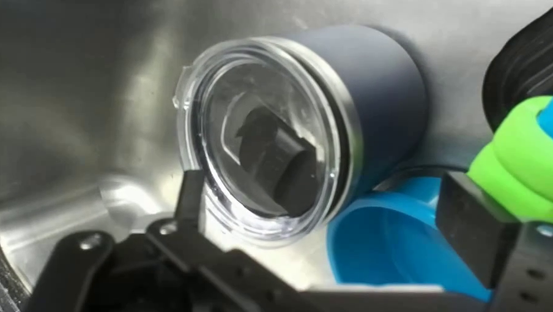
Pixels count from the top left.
Between the point at column 508, row 194 and the point at column 451, row 91, the one closer to the camera is the point at column 508, row 194.
Between the point at column 384, row 268 and the point at column 298, row 105, the one closer to the camera is the point at column 298, row 105.
Between the point at column 174, row 258 and the point at column 66, row 187, the one closer to the camera is the point at column 174, row 258.
Seen from the camera, the point at column 310, row 81 lies at a depth of 0.163 meters.
The Euclidean distance from the point at column 384, row 268 to the point at column 508, row 194 measures 0.134 meters.
Taking depth into account, the point at column 66, row 187 and the point at column 310, row 81 are 0.289 meters apart.
